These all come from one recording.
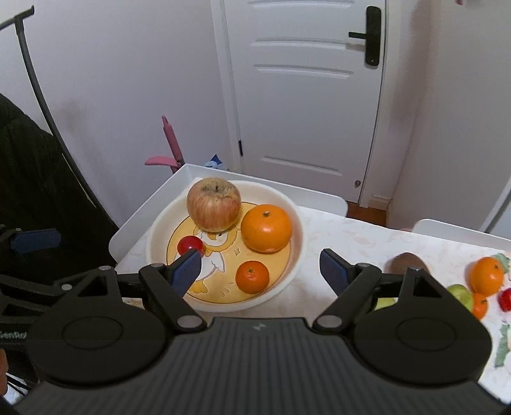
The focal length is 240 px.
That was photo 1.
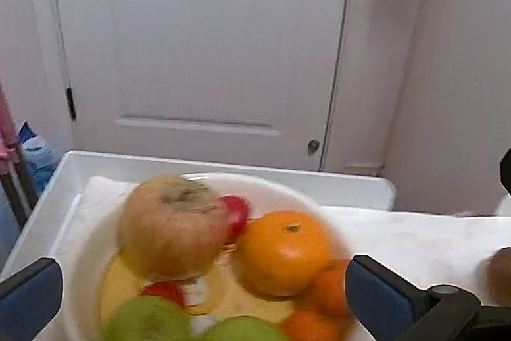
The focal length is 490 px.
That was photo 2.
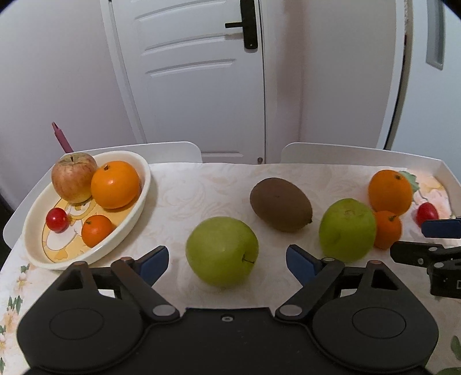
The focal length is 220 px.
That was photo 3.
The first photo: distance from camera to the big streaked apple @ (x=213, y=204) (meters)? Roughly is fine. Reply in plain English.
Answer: Maybe 0.28 m.
